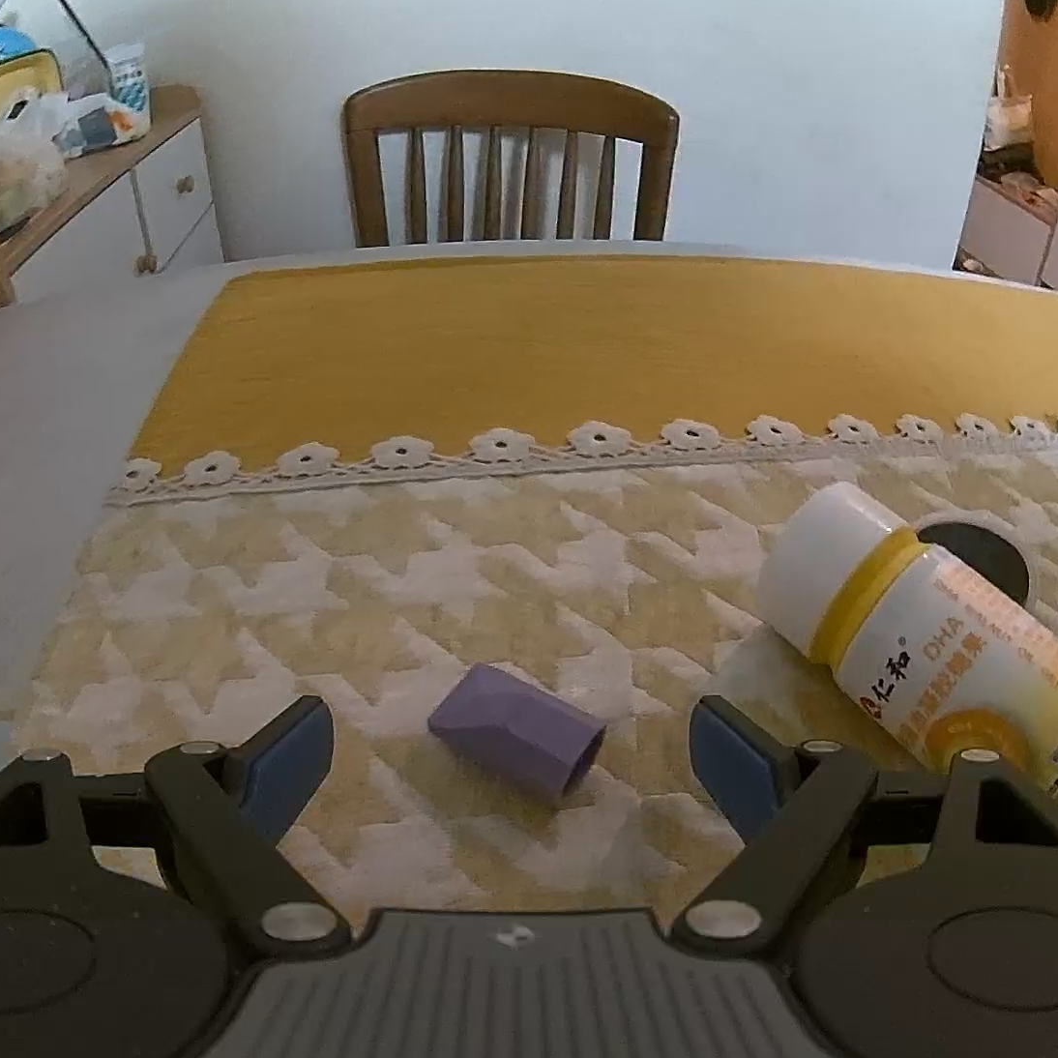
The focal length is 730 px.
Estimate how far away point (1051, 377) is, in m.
0.307
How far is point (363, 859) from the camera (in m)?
0.146
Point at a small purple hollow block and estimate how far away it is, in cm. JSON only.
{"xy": [520, 743], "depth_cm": 15.4}
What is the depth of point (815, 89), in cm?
88.3
